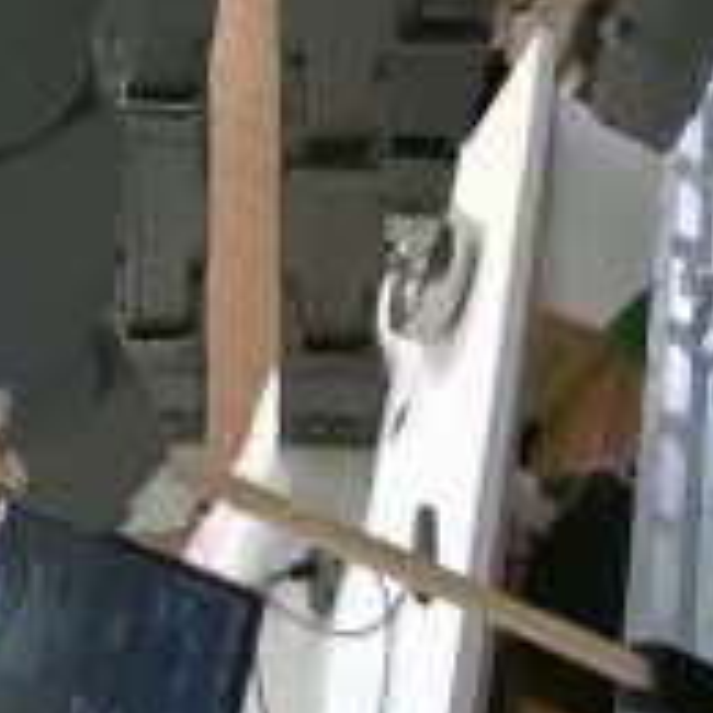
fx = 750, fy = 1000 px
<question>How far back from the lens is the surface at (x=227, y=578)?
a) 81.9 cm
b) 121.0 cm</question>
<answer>a</answer>
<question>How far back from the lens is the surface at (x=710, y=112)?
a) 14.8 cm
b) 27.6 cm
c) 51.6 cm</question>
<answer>b</answer>
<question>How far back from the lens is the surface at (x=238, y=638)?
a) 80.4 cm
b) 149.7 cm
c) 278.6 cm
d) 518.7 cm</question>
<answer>a</answer>
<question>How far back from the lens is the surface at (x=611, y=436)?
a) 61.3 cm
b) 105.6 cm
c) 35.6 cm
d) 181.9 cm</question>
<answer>d</answer>
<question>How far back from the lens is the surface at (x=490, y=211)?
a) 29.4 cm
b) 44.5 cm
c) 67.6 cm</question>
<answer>c</answer>
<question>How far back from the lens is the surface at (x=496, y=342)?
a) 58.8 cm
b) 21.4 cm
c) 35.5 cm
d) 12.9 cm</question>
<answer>a</answer>
